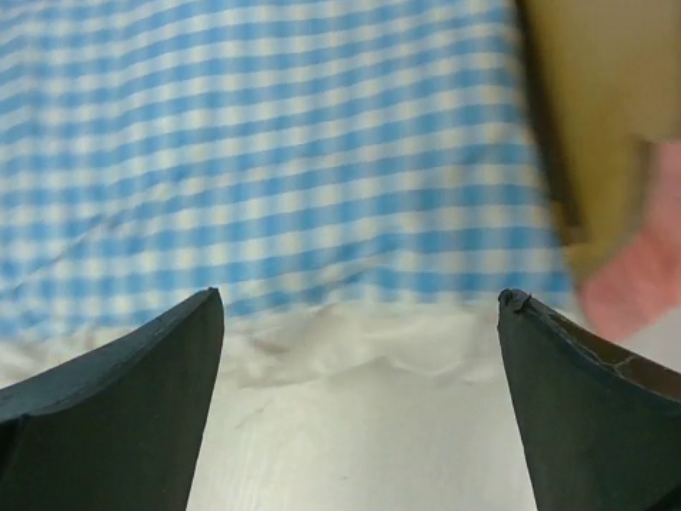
Hey, which is nearer the camera, the spot at (571, 181) or the pink basket at (653, 250)?

The spot at (571, 181).

Please identify which of the white frill at (337, 343) and the headboard at (610, 50) is nearest the camera.

The headboard.

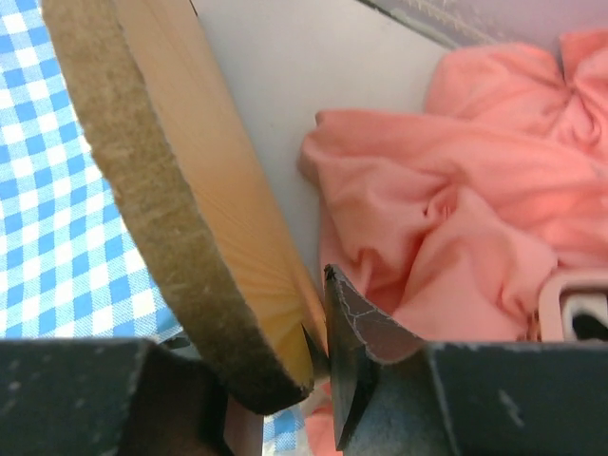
Hey, which is nearer the camera, the headboard at (191, 191) or the spot at (315, 20)?

The headboard at (191, 191).

Please identify which of the spot at (35, 389) and the spot at (377, 326) is nearest the camera.

The spot at (35, 389).

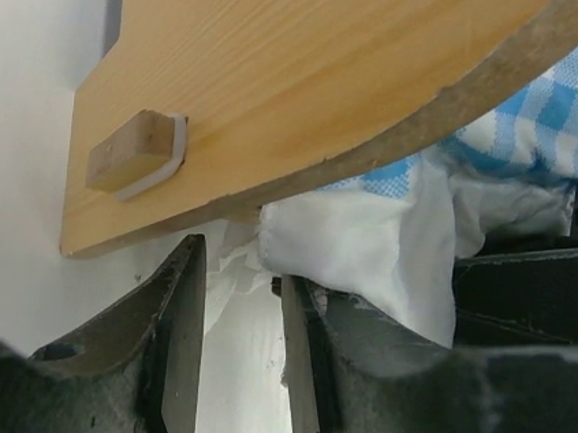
Hey, which is nearer the camera, the spot at (503, 246) or the spot at (418, 133)?

The spot at (418, 133).

Please identify which of the spot at (295, 257) and the spot at (272, 402) is nearest the camera.

The spot at (295, 257).

